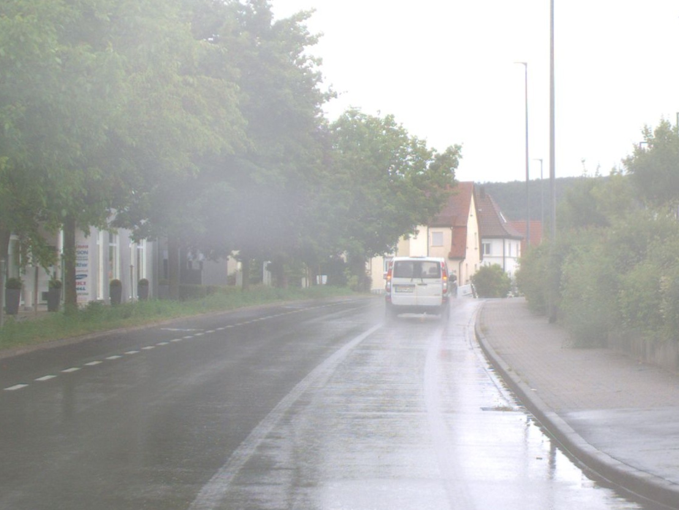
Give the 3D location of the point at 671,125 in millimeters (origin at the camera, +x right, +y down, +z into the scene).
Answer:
(9397, -3642, 59444)

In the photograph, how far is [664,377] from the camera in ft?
85.7

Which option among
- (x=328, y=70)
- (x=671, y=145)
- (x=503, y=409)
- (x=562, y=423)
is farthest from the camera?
(x=328, y=70)

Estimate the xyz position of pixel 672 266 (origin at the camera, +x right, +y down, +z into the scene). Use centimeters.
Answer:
(452, 16, 2842)

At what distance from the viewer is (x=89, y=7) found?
30411 millimetres

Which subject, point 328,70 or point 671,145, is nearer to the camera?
point 671,145

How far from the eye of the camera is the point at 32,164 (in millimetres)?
30669

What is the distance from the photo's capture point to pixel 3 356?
30.9m

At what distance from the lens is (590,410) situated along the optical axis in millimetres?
20971

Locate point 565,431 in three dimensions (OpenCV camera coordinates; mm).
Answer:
(2088, 1614, 19325)

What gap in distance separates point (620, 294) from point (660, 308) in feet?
11.8

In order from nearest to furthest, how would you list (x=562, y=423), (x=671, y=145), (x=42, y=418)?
(x=562, y=423) → (x=42, y=418) → (x=671, y=145)

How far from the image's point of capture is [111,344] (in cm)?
3764

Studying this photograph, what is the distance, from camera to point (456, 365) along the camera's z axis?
60.0 meters

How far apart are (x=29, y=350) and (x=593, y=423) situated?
15.6 metres

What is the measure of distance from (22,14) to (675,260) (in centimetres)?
1153

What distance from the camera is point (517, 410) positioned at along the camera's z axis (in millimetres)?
22727

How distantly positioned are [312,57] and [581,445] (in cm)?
4768

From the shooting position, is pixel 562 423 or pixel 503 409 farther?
pixel 503 409

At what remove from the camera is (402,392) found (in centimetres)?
5988

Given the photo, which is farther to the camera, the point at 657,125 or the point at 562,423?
the point at 657,125

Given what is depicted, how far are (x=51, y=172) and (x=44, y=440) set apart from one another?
34.1 feet

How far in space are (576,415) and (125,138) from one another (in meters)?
17.3
